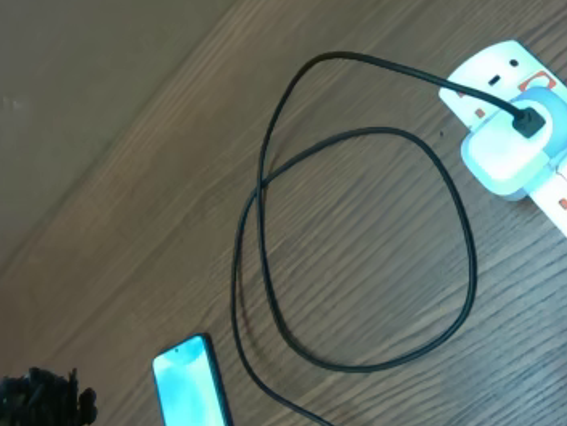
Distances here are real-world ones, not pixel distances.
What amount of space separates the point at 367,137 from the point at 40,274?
0.468 metres

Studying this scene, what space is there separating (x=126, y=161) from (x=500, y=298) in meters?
0.443

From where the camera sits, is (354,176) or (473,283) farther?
(354,176)

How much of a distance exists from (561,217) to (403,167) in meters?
0.131

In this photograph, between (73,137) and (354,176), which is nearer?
(354,176)

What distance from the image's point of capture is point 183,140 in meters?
0.568

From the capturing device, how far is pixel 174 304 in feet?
1.763

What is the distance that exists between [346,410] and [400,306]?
0.309 feet

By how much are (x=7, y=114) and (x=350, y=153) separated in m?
0.362

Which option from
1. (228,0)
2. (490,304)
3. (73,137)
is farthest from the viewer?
(73,137)

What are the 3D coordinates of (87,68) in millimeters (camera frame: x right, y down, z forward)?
(-199, -148, 551)

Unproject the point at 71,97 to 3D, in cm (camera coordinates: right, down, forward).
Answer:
(-22.3, -12.3, 57.3)

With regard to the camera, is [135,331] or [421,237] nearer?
[421,237]

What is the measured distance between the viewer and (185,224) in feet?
1.790

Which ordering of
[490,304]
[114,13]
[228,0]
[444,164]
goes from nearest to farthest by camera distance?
[490,304], [444,164], [114,13], [228,0]

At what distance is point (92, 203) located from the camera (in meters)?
0.644

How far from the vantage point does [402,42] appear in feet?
1.416

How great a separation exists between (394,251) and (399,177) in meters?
0.060

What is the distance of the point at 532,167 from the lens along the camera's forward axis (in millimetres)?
303

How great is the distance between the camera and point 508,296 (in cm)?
34.9

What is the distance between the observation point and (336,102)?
462 millimetres

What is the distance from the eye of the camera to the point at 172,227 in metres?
0.556

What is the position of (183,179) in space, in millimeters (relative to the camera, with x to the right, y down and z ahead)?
(-103, -35, 558)
